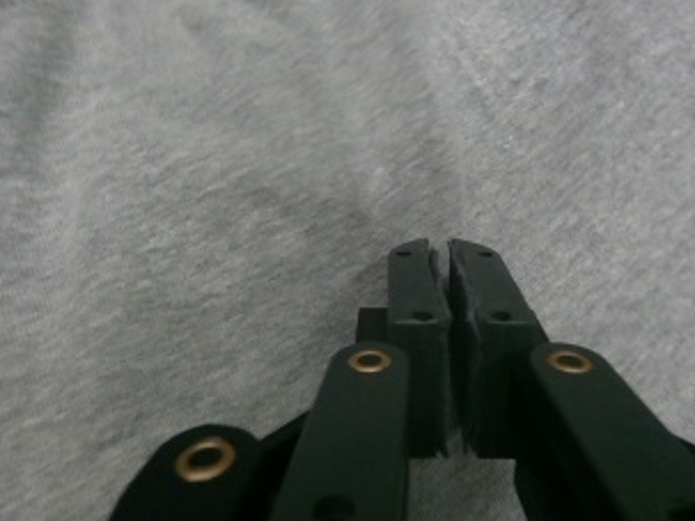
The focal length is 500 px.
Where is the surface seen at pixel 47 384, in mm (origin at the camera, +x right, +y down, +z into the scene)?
(-66, 27, 116)

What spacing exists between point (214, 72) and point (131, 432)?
10.4 cm

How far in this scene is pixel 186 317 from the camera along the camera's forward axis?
12.1 centimetres

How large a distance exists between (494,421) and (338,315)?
0.141 ft

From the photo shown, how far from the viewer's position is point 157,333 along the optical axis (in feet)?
0.394

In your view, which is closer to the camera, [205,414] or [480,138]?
[205,414]

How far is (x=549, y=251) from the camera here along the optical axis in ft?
0.400

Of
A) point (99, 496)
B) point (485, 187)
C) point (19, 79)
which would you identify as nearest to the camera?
point (99, 496)

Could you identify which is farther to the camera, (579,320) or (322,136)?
(322,136)

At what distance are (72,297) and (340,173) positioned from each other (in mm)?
73

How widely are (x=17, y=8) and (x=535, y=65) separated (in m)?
0.168

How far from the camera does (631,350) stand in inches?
4.34

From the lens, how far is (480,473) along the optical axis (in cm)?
8.7

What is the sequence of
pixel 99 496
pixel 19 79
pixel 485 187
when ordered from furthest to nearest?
pixel 19 79, pixel 485 187, pixel 99 496

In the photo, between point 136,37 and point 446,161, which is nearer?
point 446,161

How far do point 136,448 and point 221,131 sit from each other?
0.275 ft

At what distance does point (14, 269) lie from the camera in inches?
5.06

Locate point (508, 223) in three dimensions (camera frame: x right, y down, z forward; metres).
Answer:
(0.042, -0.010, 0.126)

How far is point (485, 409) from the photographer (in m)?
0.075

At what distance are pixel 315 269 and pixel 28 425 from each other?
0.070 meters

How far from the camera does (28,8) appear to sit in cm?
16.9

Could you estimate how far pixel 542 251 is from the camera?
12.1cm

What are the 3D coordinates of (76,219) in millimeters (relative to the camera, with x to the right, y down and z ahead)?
(-69, -11, 133)
